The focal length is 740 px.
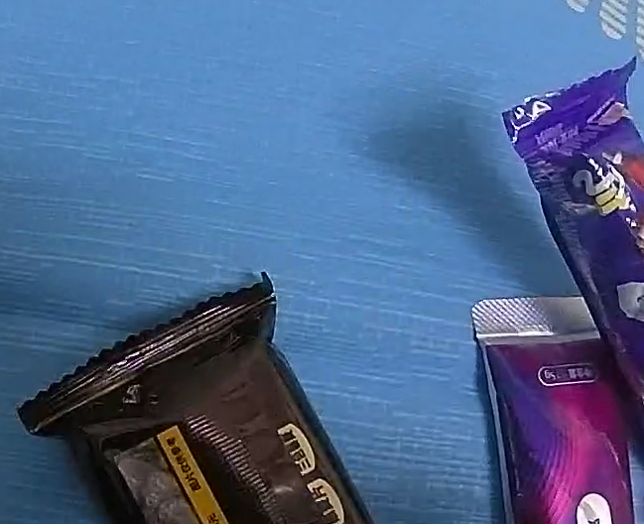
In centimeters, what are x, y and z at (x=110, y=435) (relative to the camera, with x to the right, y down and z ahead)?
(-4.0, 3.3, 13.3)

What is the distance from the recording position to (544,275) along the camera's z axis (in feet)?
0.596

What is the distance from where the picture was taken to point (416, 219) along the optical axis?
0.179 metres

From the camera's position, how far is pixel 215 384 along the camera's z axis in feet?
0.459

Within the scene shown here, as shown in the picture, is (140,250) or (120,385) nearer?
(120,385)

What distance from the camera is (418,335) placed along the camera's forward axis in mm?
168

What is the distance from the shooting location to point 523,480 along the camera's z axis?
0.518 ft

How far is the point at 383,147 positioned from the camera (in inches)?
7.28

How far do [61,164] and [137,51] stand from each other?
0.124 ft

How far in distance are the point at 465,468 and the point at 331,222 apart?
0.064 m

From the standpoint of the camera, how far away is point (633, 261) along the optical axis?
0.474 ft

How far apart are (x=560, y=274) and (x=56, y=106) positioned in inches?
5.18

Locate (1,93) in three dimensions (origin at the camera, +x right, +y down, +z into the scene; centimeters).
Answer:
(-7.7, -4.4, 16.8)

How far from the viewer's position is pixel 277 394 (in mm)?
142

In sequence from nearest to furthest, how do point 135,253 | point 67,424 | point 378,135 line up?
point 67,424 → point 135,253 → point 378,135

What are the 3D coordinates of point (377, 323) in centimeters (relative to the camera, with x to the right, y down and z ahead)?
(1.3, 1.4, 16.7)

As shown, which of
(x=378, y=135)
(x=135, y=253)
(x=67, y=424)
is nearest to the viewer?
(x=67, y=424)

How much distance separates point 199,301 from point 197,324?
0.015 meters

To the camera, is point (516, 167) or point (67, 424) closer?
point (67, 424)

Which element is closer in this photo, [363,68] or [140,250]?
[140,250]

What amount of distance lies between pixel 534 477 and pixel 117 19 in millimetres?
152

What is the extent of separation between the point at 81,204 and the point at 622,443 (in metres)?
0.139

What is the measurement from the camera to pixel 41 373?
0.145 metres
